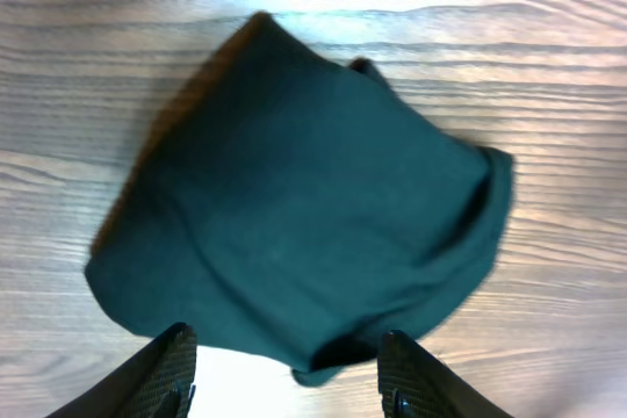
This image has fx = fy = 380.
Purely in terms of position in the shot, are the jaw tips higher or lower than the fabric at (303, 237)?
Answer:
lower
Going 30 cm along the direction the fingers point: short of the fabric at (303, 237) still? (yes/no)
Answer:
no
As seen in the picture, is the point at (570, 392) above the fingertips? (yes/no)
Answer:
no
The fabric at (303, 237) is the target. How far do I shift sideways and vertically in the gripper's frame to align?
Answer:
0.9 cm right, 4.4 cm down
